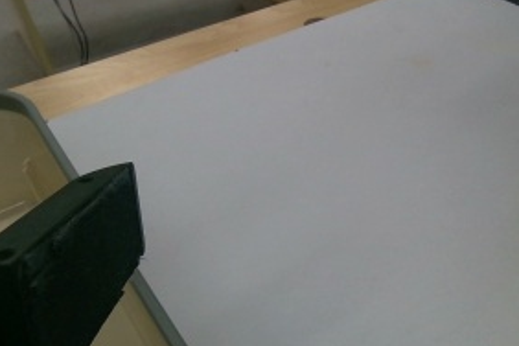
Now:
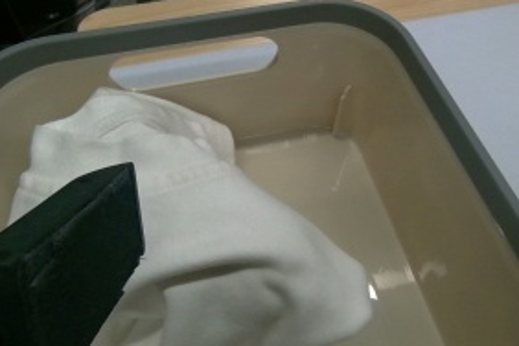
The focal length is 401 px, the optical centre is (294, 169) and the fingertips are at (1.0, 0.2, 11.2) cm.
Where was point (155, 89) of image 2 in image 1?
out of view
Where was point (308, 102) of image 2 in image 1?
[0, 183]
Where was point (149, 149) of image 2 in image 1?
out of view
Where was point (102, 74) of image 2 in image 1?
out of view
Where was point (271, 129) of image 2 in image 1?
out of view
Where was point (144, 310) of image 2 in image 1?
out of view
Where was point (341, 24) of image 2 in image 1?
out of view
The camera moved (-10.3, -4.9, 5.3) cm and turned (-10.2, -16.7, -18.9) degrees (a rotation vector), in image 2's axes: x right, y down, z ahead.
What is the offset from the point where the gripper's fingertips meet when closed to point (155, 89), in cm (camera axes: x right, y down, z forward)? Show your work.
In image 1: out of view, so can't triangulate
Estimated depth: about 20.8 cm
Right of the camera = (x - centre x) * depth / focal length = (155 - 294) * 20.8 / 401 = -7.2 cm
Down from the camera = (y - centre y) * depth / focal length = (89 - 169) * 20.8 / 401 = -4.1 cm
From the fingertips = (right, down, depth) - fingertips = (-7.2, -4.1, 20.8) - (1.0, 0.2, 11.2) = (-8.2, -4.3, 9.6) cm
Is that point where the fingertips would close? no
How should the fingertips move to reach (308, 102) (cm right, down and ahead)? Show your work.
In image 1: (0, 183)
Lens distortion: small
With the camera's turn undone = (0, 183) rotated by (10.2, 16.7, 18.9) degrees = (165, 48)
Disparity in x = 165 - 308 = -143 px
Pixels from centre = 165 - 294 = -129 px
Depth = (focal length * move right - pixels from centre * move ahead) / disparity = (401 * (-10.3) - (-129) * 5.3) / (-143) = (-4130.3 - (-683.7)) / (-143) = -3446.6 / (-143) = 24.1 cm
Right of the camera = (x - centre x) * depth / focal length = (308 - 294) * 24.1 / 401 = 0.8 cm
Down from the camera = (y - centre y) * depth / focal length = (102 - 169) * 24.1 / 401 = -4.0 cm
From the fingertips = (right, down, depth) - fingertips = (0.8, -4.0, 24.1) - (1.0, 0.2, 11.2) = (-0.2, -4.2, 12.9) cm
Is that point where the fingertips would close? no
